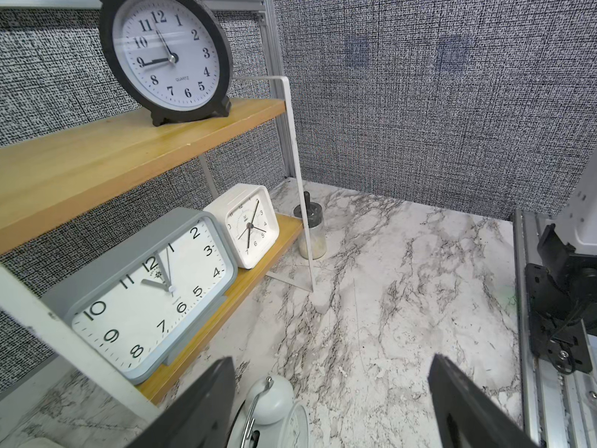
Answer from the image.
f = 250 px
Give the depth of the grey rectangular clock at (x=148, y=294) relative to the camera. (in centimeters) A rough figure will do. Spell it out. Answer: twenty-five centimetres
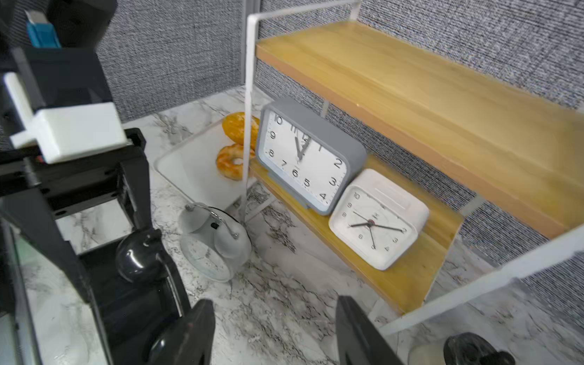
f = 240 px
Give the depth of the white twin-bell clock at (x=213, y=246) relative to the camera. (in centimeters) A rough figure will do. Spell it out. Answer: thirty-three centimetres
